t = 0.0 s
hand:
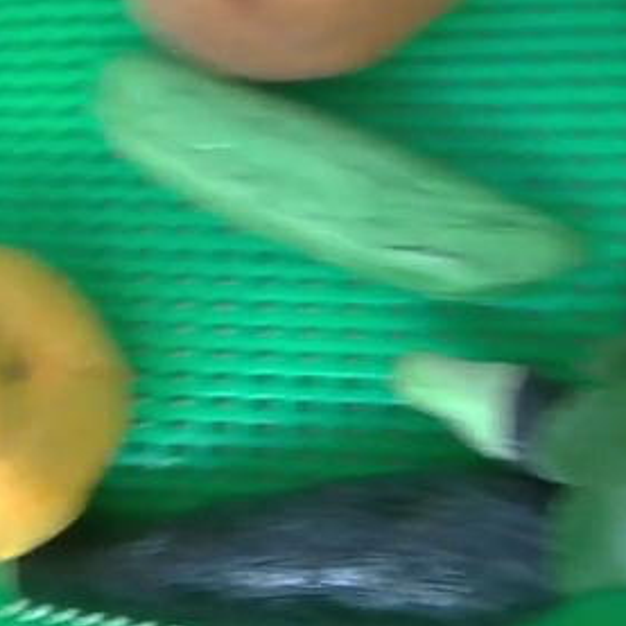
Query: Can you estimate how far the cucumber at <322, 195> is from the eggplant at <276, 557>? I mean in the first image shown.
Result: around 8.4 cm
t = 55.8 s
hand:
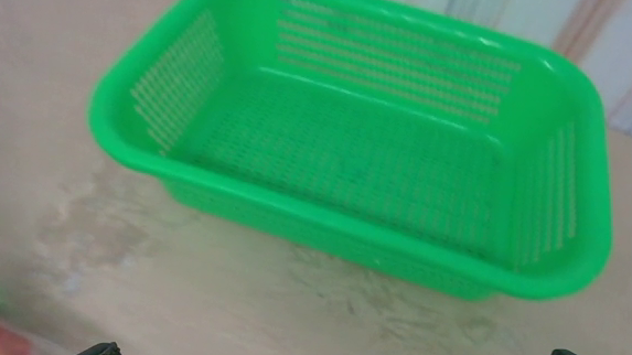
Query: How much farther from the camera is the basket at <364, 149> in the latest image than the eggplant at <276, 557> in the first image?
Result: 22.9 cm
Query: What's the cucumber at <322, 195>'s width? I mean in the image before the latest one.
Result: around 3.2 cm
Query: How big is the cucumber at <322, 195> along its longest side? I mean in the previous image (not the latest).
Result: around 11.8 cm
